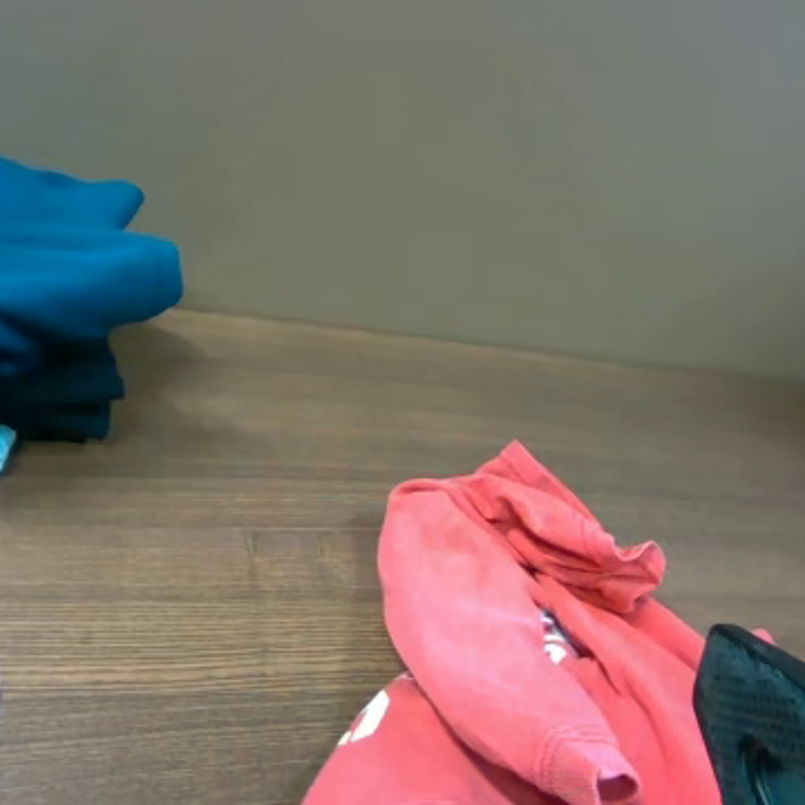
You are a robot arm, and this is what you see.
1. What do the fingertips have to move, sideways, up/down and forward/back, to reach the red shirt at x=537, y=714 (centimetres)?
Right by 7 centimeters / down by 14 centimeters / forward by 11 centimeters.
